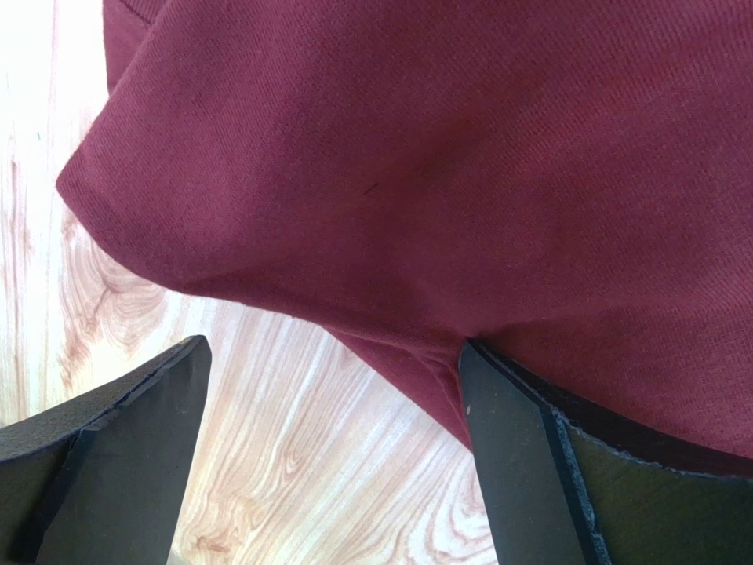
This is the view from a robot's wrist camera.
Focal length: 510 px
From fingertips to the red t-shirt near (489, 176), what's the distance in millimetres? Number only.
67
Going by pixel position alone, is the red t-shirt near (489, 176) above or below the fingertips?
above
